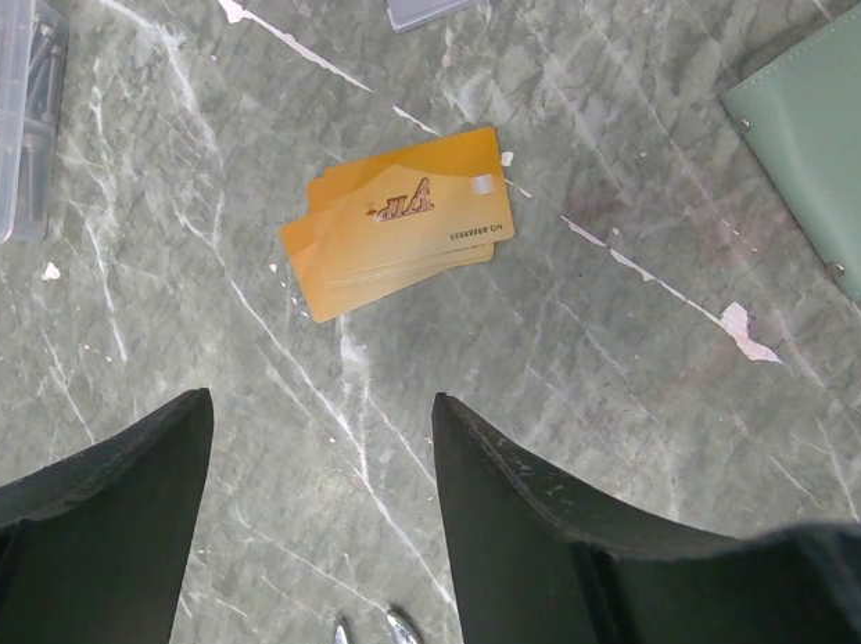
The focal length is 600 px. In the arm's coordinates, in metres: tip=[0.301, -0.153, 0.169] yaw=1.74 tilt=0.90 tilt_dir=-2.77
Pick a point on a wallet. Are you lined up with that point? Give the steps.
Wallet: at (829, 110)
Going straight down, the gripper lands at: (407, 367)
Error right in the picture ≈ 0.172 m
Error up in the picture ≈ 0.111 m
Picture right, in the arm's axes = (cos(yaw), sin(yaw)) = (cos(1.74), sin(1.74)) = (-0.168, 0.986)
Picture up, in the arm's axes = (-sin(yaw), cos(yaw)) = (-0.986, -0.168)
Move = error right · picture right + error up · picture up = 0.172 · (-0.168, 0.986) + 0.111 · (-0.986, -0.168) = (-0.138, 0.151) m
Goal = tip + move = (0.301, -0.153) + (-0.138, 0.151) = (0.163, -0.002) m
Distance to move = √((-0.138)² + 0.151²) = 0.205 m
Lined up (within 0.02 m)? 0.205 ≥ 0.02, so no
